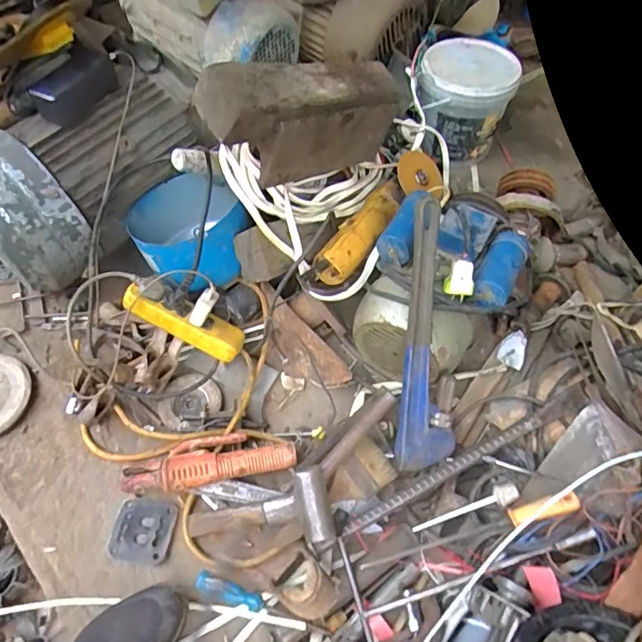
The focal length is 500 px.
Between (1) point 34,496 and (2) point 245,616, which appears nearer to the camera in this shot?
(2) point 245,616

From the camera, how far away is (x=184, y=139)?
2.868 ft

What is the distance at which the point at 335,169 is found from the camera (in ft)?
2.79

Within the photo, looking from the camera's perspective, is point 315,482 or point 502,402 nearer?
point 315,482

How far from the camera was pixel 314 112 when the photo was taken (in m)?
0.70

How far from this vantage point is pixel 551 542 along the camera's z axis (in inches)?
24.01

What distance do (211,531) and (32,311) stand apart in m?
0.53

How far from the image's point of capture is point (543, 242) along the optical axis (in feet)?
3.16

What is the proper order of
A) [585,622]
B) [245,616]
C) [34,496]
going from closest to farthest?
1. [585,622]
2. [245,616]
3. [34,496]

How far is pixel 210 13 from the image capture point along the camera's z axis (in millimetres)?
762

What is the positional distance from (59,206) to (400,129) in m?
0.66

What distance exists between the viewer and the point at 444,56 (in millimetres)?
1051

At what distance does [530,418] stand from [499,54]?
31.16 inches

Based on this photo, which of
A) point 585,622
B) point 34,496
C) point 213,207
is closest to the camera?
point 585,622

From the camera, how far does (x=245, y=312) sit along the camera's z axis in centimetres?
88.1

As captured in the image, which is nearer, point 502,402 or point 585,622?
point 585,622

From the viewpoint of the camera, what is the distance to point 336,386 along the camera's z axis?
82.9 centimetres

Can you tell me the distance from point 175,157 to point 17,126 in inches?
10.95

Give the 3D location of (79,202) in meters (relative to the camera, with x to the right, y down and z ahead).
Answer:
(-0.383, -0.189, 0.798)

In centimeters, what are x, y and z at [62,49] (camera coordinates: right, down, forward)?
(-41.3, -43.4, 80.3)

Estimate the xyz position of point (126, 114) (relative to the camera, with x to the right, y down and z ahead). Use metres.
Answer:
(-0.327, -0.347, 0.846)

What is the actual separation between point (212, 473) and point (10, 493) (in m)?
0.33

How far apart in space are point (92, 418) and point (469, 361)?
627mm
